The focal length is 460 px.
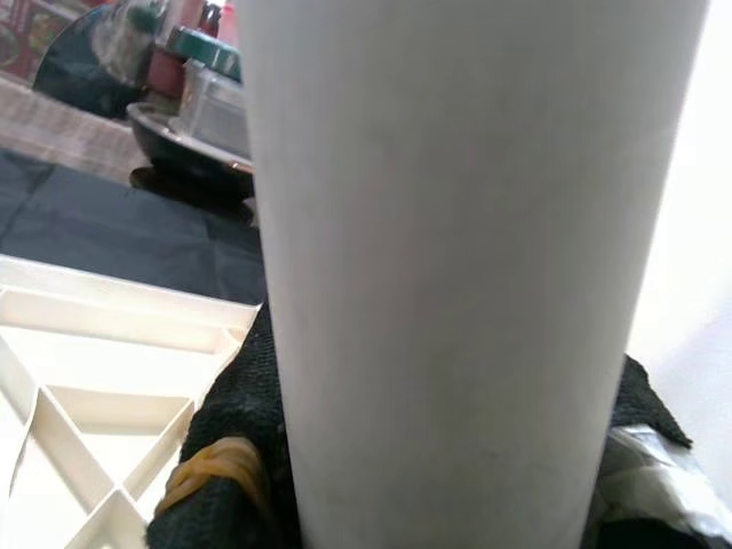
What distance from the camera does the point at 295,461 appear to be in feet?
0.221

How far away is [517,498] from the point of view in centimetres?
6.2

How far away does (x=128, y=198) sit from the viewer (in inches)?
29.17

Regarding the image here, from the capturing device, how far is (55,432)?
0.285 metres

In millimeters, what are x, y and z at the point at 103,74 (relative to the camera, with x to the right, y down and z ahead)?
(-634, -459, 1092)

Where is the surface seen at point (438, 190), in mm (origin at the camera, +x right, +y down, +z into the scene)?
(7, -8, 48)

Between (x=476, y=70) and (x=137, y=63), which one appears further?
(x=137, y=63)

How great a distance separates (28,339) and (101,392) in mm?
87

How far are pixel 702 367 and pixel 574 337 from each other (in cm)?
38.5

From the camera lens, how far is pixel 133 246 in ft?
1.989

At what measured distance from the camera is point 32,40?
1020mm

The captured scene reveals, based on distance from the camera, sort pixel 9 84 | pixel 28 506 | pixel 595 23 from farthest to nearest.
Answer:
pixel 9 84 > pixel 28 506 > pixel 595 23

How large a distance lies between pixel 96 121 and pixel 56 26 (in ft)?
0.672

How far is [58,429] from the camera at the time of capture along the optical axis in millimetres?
284

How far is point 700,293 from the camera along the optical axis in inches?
14.65

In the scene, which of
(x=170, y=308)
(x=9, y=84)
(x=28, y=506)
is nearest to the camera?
(x=28, y=506)

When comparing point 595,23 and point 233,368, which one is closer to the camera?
point 595,23

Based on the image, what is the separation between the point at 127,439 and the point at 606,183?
360mm

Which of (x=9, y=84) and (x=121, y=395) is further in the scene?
(x=9, y=84)

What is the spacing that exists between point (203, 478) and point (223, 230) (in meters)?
0.801

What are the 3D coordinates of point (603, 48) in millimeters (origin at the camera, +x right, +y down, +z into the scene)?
(22, -21, 44)

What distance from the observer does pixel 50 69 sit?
1.039 metres

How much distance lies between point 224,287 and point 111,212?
0.210 metres
